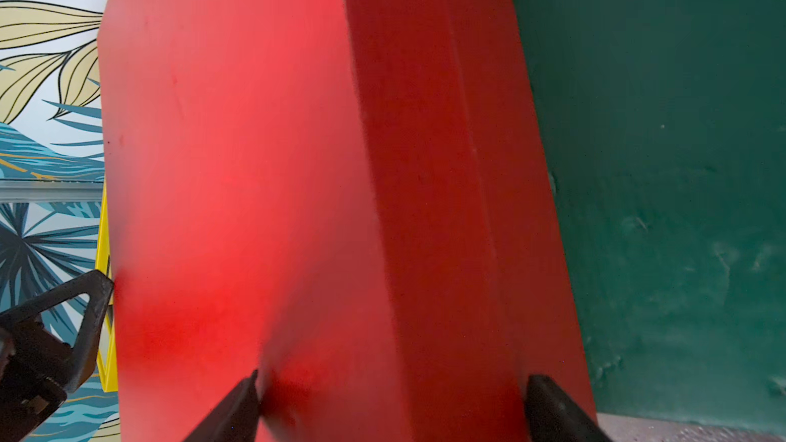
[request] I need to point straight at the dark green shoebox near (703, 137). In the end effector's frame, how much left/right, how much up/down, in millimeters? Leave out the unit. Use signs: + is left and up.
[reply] (-111, 52)
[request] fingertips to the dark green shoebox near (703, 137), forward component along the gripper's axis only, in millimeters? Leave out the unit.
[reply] 57
